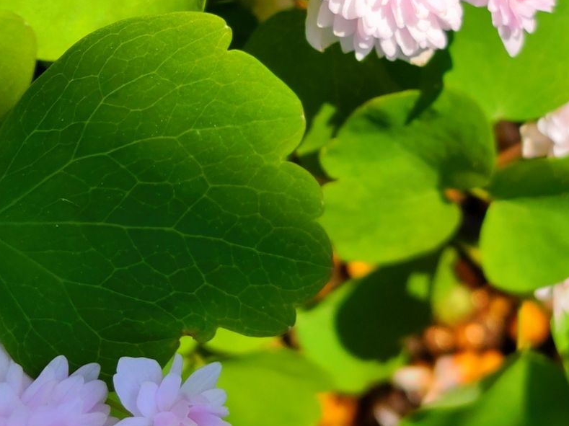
**Question:** how wide the green lobed leaf located at x=148, y=200 is?
**Answer:** 1.2 inches

